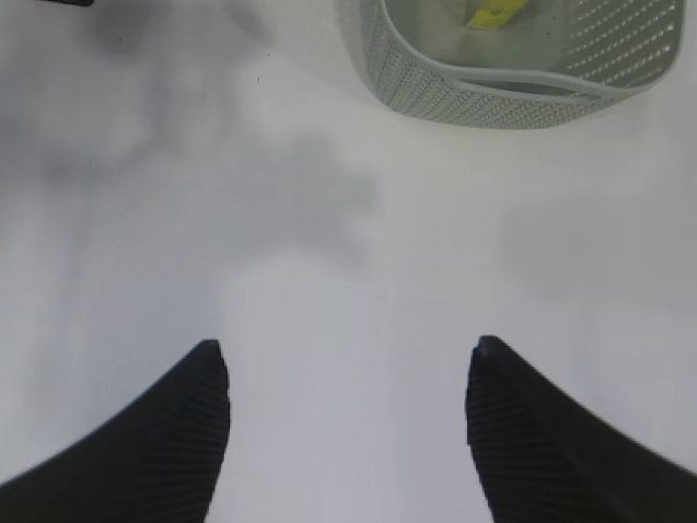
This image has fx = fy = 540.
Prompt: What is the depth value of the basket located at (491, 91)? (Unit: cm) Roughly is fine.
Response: 25cm

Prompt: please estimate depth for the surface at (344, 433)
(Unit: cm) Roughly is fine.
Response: 30cm

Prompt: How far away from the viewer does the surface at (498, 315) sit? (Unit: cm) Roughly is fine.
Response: 32cm

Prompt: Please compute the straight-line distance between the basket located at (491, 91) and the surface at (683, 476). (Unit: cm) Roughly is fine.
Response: 21cm

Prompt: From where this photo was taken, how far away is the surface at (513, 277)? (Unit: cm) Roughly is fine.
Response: 32cm

